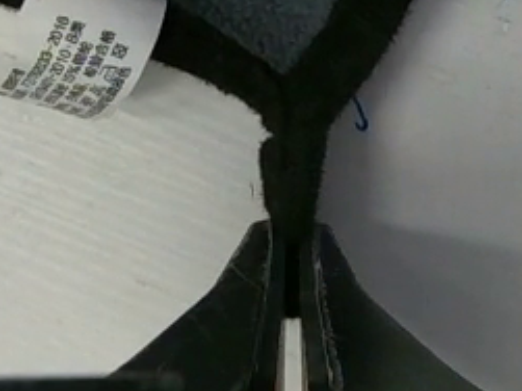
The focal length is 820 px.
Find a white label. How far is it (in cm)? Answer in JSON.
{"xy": [88, 25], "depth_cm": 12.2}
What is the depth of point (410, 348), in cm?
8.9
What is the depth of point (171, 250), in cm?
16.6
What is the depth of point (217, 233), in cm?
16.0
